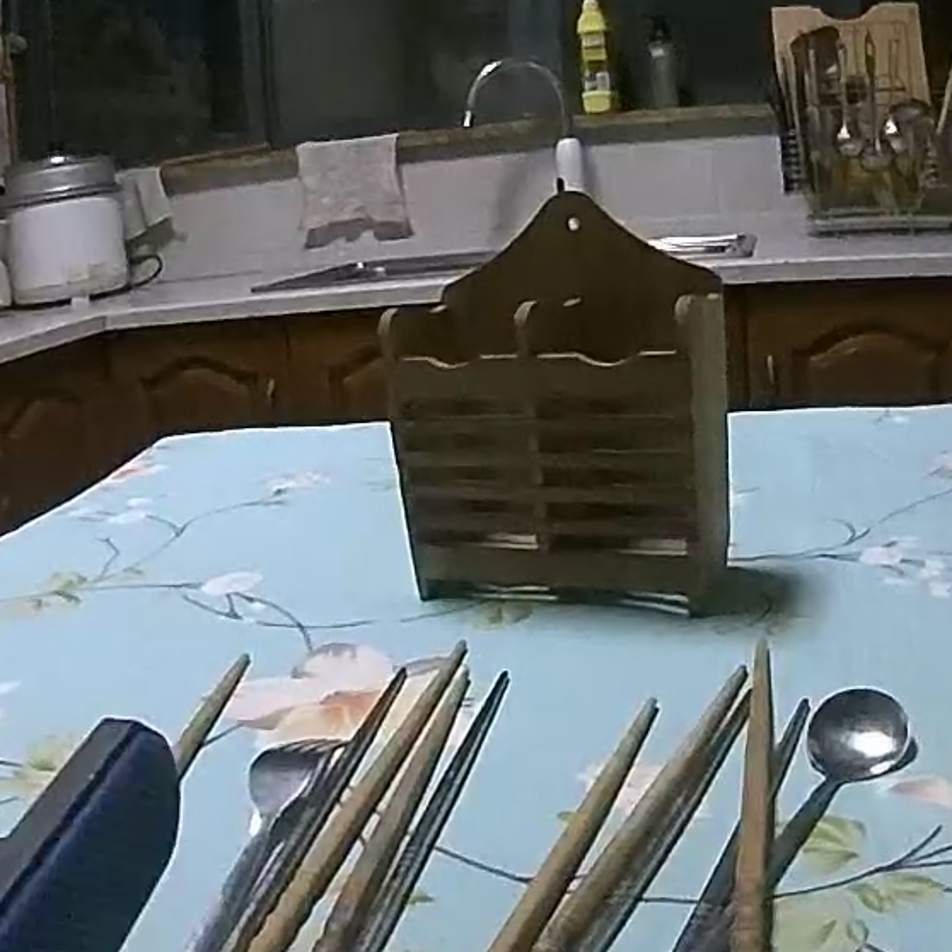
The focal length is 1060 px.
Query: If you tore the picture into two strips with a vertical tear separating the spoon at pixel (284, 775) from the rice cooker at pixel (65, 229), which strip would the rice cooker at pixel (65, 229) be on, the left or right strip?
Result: left
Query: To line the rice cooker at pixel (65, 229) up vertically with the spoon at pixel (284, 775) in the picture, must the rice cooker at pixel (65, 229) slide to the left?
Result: no
